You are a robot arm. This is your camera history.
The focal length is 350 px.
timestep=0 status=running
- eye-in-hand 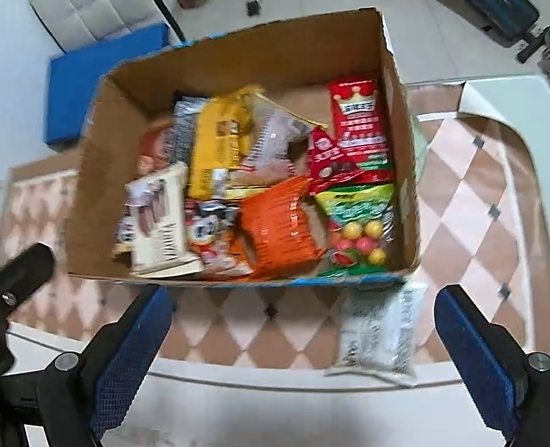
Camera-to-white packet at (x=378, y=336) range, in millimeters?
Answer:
312 millimetres.
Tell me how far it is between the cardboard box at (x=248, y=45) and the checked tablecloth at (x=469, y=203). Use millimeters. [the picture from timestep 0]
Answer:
301 millimetres.
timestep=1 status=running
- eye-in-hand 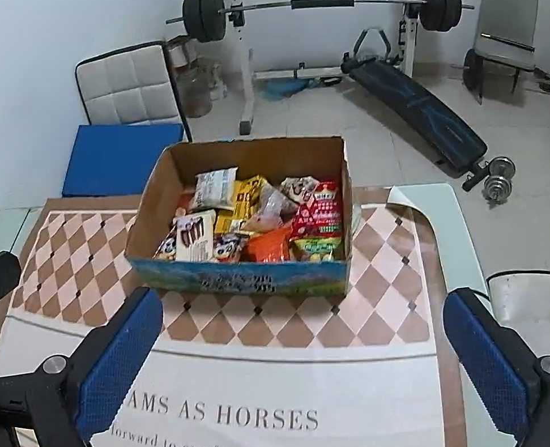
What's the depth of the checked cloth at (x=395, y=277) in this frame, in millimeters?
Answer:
529 millimetres.
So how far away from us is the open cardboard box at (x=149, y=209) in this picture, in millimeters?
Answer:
543 millimetres.
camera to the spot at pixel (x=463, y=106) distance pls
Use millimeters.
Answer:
1850 millimetres.
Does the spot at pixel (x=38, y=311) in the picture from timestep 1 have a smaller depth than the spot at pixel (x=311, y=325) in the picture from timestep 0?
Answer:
No.
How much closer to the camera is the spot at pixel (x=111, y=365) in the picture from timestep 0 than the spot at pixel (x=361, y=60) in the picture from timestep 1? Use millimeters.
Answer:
1812 millimetres.
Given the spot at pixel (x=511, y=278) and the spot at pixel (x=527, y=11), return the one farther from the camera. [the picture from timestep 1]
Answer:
The spot at pixel (x=527, y=11).
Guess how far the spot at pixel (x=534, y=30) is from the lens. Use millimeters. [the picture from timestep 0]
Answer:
988 millimetres.
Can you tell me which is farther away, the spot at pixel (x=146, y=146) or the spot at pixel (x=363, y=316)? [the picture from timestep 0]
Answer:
The spot at pixel (x=146, y=146).
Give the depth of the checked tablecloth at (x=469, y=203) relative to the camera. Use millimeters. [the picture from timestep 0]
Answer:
333 millimetres.
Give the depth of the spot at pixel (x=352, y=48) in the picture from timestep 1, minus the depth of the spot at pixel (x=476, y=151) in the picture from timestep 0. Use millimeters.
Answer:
1585 millimetres.
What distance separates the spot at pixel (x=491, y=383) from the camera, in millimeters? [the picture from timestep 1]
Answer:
75 millimetres.
